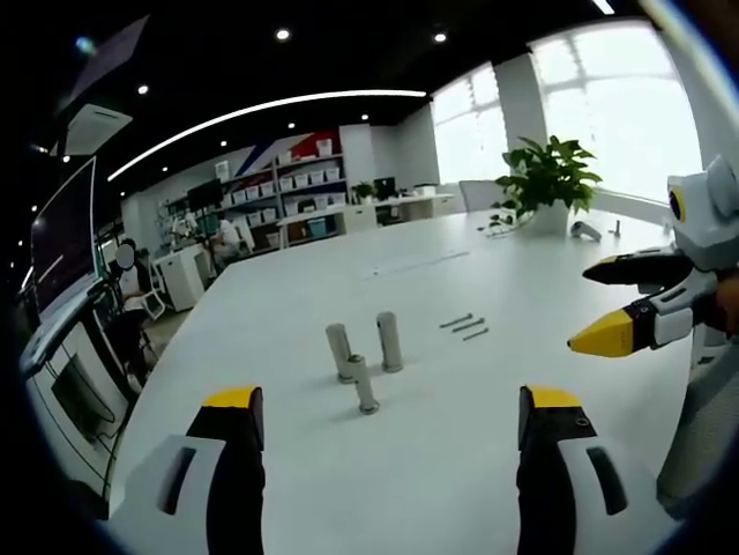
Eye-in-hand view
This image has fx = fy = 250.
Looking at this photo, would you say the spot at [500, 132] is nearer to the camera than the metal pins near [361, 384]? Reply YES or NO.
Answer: NO
